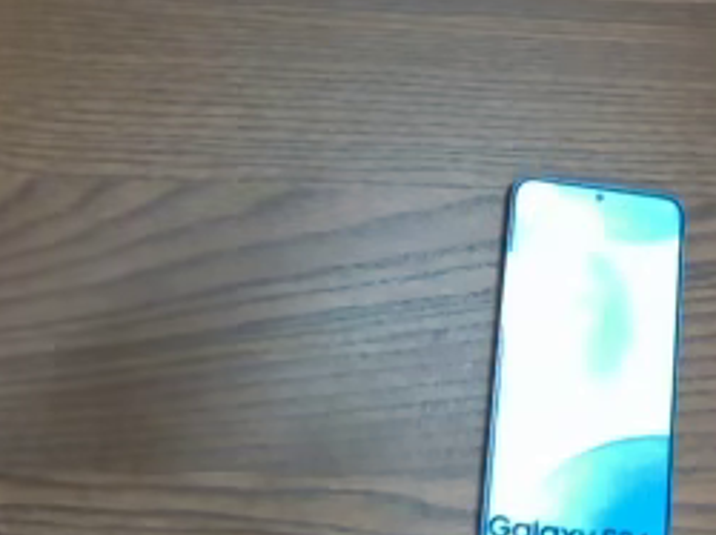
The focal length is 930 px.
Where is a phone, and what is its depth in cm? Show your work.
Position in the image: (594, 264)
Edges: (496, 371), (673, 387)
Size in pixels = sqrt((673 - 496)^2 + (387 - 371)^2) = 178 px
Physical size: about 7.4 cm
Depth = focal length * physical size / size in pixels = 930 * 7.4 / 178 = 38.7 cm
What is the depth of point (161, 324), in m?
0.384
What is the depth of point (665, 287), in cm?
39.2
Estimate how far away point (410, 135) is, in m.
0.409
